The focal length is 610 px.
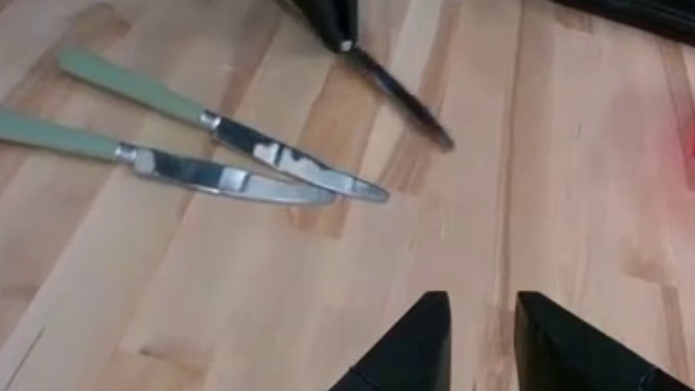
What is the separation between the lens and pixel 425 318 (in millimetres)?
92

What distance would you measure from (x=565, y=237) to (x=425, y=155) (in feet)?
0.353

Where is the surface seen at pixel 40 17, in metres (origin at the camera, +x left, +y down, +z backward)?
(0.198, -0.116, -0.441)

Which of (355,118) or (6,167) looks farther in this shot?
(355,118)

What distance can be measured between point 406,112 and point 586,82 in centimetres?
17.2

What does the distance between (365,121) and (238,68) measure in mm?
94

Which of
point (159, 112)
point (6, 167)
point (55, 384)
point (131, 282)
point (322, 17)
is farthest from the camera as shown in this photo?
point (322, 17)

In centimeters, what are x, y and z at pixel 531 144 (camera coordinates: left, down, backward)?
(-13.5, -3.8, -44.2)

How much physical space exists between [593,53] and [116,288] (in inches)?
16.73

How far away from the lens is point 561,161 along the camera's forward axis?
1.425 ft

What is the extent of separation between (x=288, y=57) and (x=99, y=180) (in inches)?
6.27

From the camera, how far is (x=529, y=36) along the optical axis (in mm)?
528

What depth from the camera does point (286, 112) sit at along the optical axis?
0.421m

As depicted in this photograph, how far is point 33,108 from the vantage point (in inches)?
15.45

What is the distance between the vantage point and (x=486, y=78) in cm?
48.1

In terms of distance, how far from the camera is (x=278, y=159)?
1.286 feet

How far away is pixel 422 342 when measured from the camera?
8.3cm

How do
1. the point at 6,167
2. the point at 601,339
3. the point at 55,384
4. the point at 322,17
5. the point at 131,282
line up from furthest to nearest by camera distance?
the point at 322,17 > the point at 6,167 > the point at 131,282 > the point at 55,384 > the point at 601,339

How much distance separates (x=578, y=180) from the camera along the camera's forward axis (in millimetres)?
426

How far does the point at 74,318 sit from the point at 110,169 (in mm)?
94

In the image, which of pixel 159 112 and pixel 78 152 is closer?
pixel 78 152

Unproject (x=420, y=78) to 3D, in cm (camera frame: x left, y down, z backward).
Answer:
(-5.6, -8.8, -46.8)

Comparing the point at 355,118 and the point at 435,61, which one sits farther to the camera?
the point at 435,61
